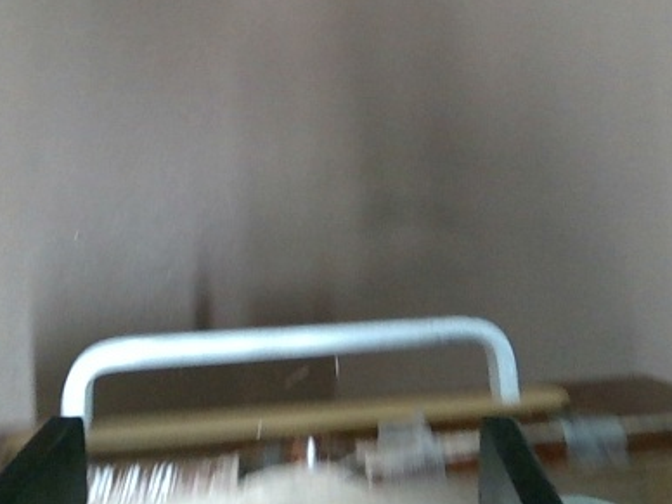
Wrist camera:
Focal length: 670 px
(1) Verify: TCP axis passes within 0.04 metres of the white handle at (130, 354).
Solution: no
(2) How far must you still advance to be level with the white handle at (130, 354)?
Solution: 6.3 inches
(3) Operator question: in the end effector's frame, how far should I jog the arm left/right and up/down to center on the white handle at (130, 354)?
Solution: left 3.4 inches; down 1.5 inches
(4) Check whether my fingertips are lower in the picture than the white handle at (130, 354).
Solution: yes
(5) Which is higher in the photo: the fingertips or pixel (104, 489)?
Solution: the fingertips
